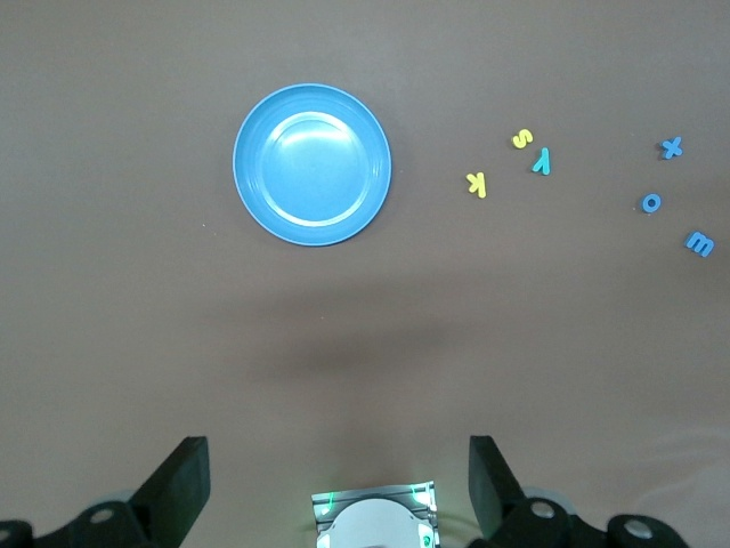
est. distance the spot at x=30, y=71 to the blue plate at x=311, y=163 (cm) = 35.6
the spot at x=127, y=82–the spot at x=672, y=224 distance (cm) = 74.3
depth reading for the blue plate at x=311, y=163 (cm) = 56.8
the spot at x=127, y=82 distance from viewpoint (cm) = 54.1
